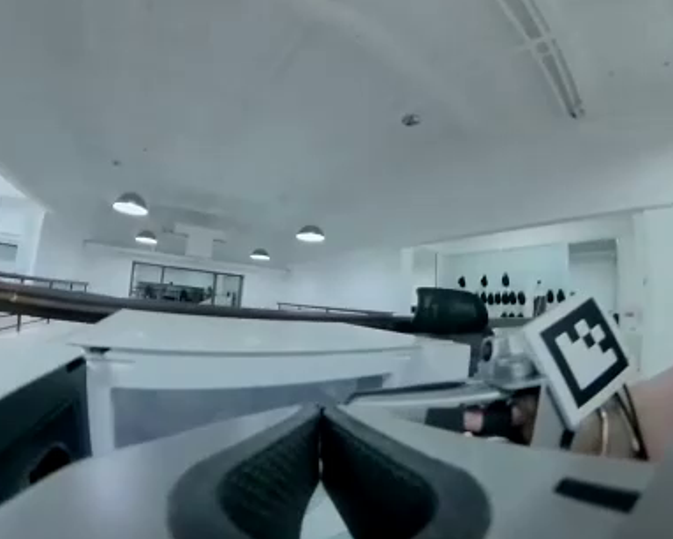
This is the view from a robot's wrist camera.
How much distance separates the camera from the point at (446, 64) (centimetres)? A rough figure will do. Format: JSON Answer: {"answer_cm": 236}
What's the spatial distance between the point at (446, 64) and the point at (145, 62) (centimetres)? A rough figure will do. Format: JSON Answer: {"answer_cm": 339}
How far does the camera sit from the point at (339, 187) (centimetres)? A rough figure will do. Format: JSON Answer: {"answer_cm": 515}
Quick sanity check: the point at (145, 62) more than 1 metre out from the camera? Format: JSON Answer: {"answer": true}
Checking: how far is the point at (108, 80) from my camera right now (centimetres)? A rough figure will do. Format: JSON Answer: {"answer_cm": 222}
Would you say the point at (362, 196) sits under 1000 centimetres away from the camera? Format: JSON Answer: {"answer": true}
